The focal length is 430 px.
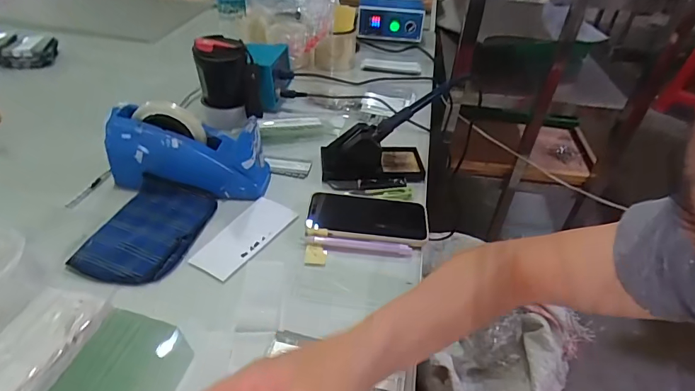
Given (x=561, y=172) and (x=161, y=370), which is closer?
(x=161, y=370)

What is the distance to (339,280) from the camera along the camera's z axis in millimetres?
509

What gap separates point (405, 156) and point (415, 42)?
572 mm

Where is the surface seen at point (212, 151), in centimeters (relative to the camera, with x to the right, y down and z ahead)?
(-18.5, -6.1, 58.6)

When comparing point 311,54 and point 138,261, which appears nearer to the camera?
point 138,261

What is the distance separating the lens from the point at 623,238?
0.314m

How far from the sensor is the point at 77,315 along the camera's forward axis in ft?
1.232

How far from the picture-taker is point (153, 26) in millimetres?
1392

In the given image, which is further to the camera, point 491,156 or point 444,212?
point 444,212

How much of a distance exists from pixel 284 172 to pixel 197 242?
0.187 m

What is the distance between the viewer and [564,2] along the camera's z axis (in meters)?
1.410

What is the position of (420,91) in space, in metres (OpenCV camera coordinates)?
(0.165, -0.237, 0.968)

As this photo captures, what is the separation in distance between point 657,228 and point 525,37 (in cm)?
132.7

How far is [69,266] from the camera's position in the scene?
0.490m

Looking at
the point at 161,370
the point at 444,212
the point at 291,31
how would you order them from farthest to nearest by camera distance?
the point at 444,212 → the point at 291,31 → the point at 161,370

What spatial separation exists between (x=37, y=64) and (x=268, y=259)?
0.765 m

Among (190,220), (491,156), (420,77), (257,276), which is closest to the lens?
(257,276)

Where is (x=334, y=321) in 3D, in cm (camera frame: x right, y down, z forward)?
(-1.4, 13.8, 46.6)

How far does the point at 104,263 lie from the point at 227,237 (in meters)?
0.140

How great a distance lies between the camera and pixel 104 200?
610 millimetres

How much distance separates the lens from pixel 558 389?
0.964 meters

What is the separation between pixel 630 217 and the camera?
12.56 inches

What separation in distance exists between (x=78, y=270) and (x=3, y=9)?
139.6 cm
